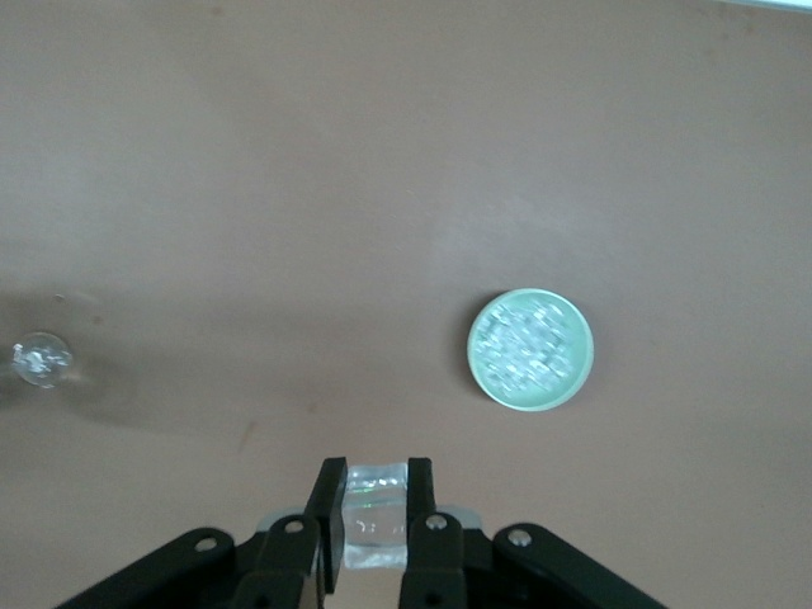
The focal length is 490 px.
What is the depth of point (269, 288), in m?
0.59
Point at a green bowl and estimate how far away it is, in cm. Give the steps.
Location: (530, 350)
Edges: (467, 350), (593, 350)
Size in the image = 593 - 467 = 126 px
True size: about 13.9 cm
Depth = focal length * true size / size in the image = 490 * 13.9 / 126 = 54.1 cm
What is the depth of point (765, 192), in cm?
57.0
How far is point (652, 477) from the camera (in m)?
0.60
